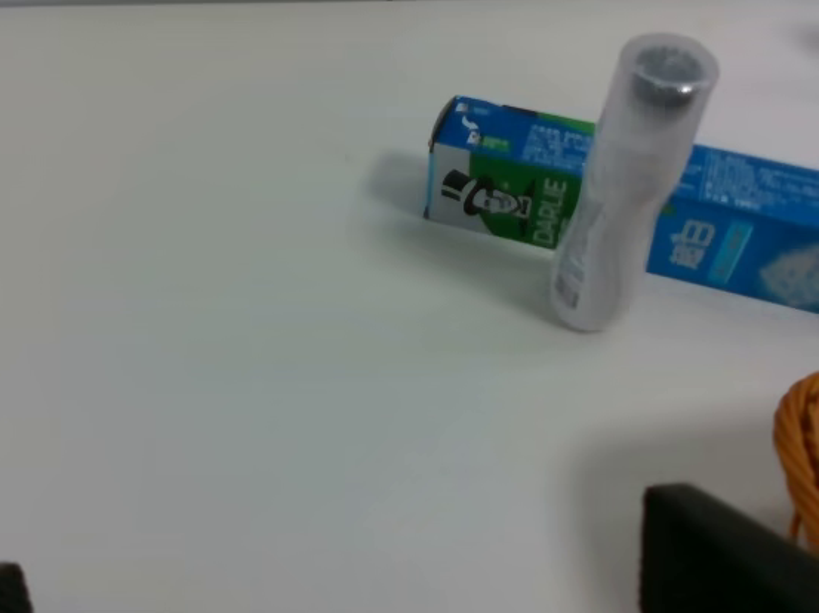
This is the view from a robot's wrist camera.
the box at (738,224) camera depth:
39.7 cm
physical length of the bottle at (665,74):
13.4 cm
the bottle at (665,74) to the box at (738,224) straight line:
11.2 cm
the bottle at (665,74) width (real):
3.3 cm
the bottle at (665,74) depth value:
31.4 cm
